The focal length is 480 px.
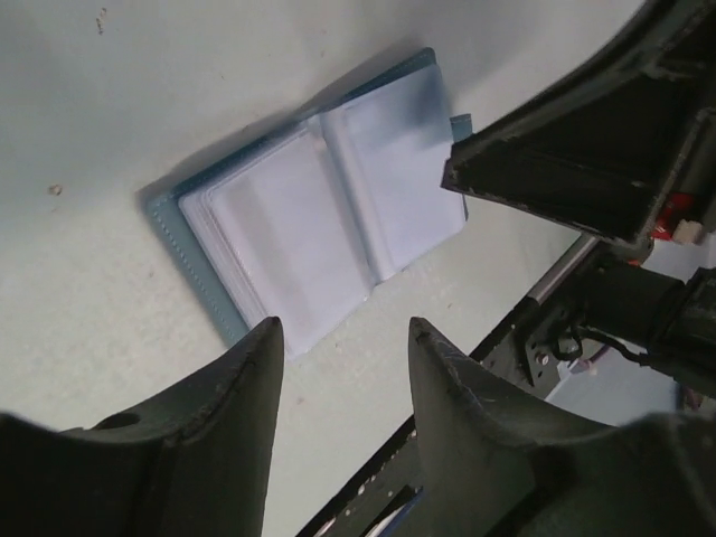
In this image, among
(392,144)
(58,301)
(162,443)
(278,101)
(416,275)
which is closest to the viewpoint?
(162,443)

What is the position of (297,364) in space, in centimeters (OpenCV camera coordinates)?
(-3.3, 5.1, 25.7)

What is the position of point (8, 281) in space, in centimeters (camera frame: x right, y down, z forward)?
(-12.2, 0.4, 16.3)

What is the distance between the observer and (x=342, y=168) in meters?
0.222

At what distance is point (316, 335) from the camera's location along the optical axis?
23.6 cm

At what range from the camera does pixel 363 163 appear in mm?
225

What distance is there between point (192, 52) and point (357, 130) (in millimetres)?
75

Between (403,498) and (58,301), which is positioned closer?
(58,301)

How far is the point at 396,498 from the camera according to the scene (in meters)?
0.356

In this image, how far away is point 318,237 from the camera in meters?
0.221

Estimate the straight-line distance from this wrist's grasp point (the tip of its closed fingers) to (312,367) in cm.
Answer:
12.3

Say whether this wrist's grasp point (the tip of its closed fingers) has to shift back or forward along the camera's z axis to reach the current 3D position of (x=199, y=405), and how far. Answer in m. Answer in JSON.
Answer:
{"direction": "back", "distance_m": 0.069}

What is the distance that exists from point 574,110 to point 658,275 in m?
0.270

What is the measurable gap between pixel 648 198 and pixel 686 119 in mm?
29

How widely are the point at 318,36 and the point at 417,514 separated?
0.345 m

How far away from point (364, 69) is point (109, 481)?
0.212 meters

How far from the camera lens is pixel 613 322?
15.43 inches

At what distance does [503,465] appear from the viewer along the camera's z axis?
5.5cm

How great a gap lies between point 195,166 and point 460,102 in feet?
0.504

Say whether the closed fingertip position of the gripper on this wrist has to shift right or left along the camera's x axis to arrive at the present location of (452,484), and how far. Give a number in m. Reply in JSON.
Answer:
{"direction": "right", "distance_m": 0.020}

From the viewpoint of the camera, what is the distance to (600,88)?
17.1cm

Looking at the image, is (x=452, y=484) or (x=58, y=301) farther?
(x=58, y=301)

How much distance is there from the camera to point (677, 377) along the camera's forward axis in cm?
35.4

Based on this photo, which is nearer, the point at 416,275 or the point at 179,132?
the point at 179,132

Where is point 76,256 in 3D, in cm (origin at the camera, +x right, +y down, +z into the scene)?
(-10.4, -0.4, 17.4)

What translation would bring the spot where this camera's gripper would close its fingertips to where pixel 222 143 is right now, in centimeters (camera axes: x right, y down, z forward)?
(-5.1, -6.9, 4.5)

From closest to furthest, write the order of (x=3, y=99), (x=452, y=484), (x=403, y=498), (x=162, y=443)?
(x=162, y=443)
(x=452, y=484)
(x=3, y=99)
(x=403, y=498)
